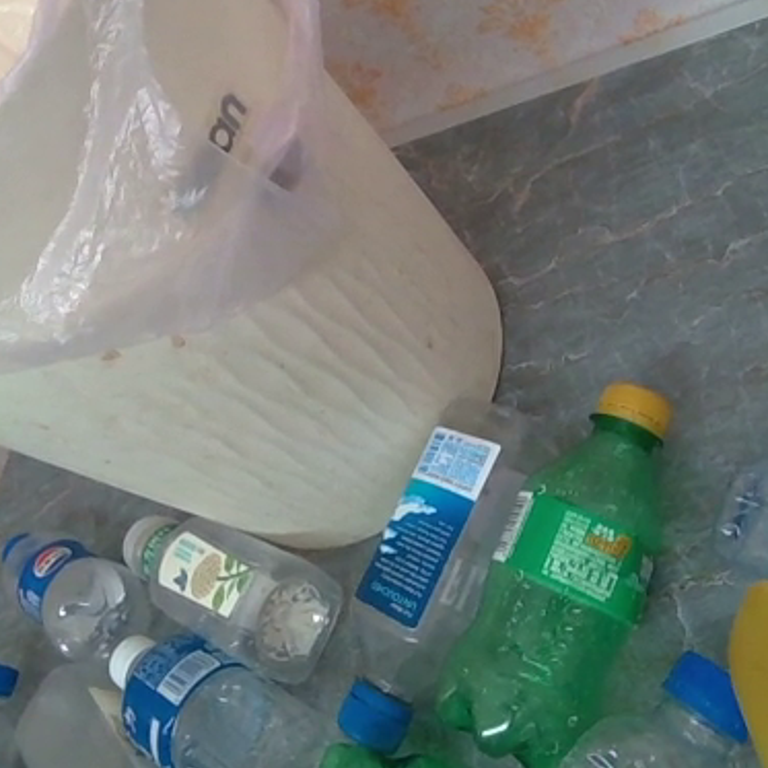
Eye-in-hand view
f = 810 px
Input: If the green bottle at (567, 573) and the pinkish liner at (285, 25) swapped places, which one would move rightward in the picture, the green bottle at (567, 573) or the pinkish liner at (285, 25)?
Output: the pinkish liner
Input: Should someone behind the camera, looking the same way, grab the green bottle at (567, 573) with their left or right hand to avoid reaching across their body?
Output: right
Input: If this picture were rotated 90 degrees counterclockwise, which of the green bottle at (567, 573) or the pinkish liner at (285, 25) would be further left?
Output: the pinkish liner
